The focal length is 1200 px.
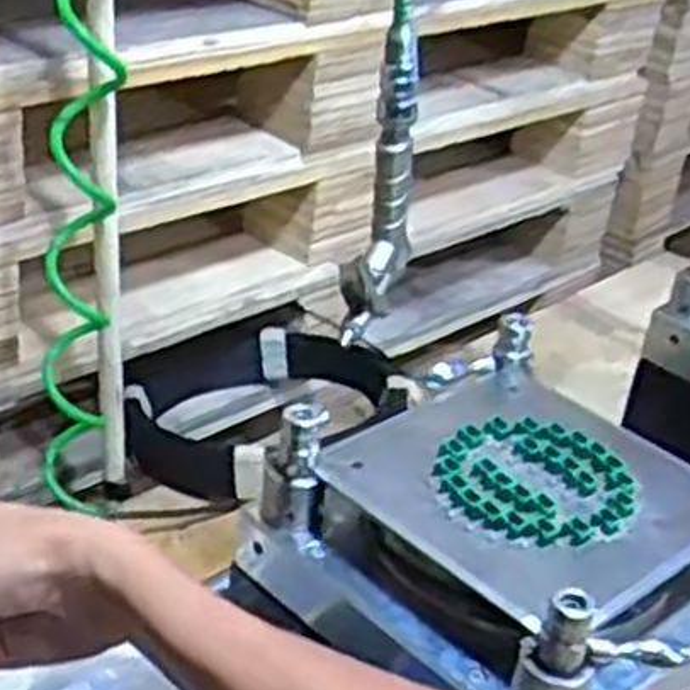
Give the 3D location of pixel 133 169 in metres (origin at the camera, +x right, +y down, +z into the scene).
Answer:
(-0.186, -0.154, 1.055)

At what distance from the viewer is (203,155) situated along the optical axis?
1.081 metres

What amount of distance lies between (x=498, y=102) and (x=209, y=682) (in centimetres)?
102.9

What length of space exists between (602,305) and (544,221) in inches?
7.17

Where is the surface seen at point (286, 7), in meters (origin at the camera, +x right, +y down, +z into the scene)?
(-0.054, -0.303, 1.101)

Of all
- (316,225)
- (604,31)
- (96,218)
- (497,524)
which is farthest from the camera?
(604,31)

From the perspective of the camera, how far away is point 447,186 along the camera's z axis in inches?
60.73

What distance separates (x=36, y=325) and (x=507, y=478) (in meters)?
0.554

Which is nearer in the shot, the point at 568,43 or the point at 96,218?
the point at 96,218

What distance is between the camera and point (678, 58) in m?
1.560

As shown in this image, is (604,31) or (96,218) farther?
(604,31)

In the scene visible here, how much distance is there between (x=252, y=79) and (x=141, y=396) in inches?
12.69

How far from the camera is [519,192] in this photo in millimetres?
1526

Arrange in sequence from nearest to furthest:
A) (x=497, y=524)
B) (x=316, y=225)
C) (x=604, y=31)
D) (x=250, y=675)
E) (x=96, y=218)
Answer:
(x=250, y=675) → (x=497, y=524) → (x=96, y=218) → (x=316, y=225) → (x=604, y=31)

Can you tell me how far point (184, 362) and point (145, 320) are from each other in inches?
3.32

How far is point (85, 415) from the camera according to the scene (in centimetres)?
97.9

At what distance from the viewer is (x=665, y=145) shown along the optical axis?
164.8cm

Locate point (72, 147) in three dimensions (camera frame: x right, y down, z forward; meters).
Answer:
(-0.207, -0.149, 0.909)

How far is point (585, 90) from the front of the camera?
146.4cm

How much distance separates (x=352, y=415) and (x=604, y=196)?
22.46 inches

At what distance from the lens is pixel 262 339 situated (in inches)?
48.57

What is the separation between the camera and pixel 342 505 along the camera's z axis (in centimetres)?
64.6
